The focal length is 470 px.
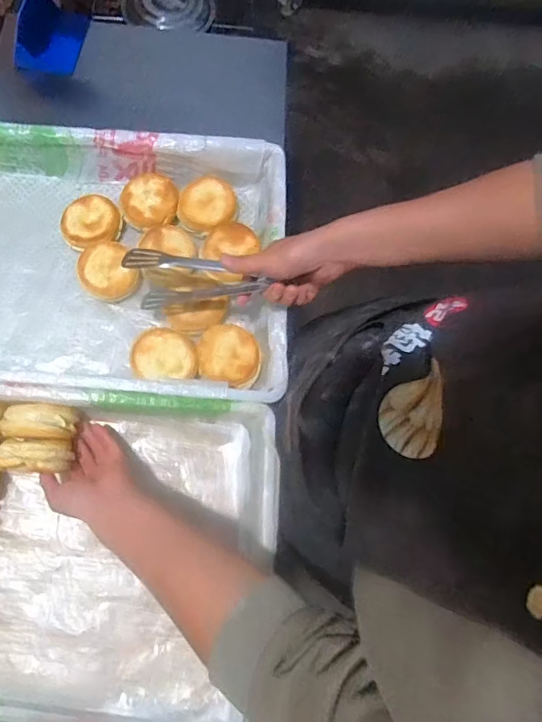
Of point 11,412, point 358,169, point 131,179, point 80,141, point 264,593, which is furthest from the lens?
point 358,169

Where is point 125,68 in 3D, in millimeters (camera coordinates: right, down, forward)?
(-320, -647, 938)

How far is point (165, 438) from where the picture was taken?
70.8cm

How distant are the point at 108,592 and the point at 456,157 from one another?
191.3 cm

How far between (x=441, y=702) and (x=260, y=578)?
23.6cm

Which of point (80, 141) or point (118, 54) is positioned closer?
point (80, 141)

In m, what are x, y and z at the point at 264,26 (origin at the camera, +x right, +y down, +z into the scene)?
(-0.031, -1.361, 1.811)

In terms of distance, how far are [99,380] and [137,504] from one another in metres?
0.172

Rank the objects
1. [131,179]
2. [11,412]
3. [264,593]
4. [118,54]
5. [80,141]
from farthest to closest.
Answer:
[118,54] → [131,179] → [80,141] → [11,412] → [264,593]

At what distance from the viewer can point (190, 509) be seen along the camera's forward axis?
685 millimetres

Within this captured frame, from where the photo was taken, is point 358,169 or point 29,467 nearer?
point 29,467

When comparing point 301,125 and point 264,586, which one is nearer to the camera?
point 264,586

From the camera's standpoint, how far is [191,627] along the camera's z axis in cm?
46.2

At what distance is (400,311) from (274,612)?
33.8 cm

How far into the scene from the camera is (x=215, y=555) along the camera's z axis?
49.0 centimetres

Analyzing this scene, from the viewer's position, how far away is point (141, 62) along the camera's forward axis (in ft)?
3.087

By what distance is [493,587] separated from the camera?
0.263m

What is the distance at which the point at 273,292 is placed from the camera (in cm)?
59.8

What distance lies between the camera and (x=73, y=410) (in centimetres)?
61.3

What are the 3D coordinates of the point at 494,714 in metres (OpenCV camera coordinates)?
(0.091, 0.150, 0.247)

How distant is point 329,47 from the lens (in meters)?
2.118

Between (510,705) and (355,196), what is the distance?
1882mm

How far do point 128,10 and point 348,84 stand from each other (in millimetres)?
1068
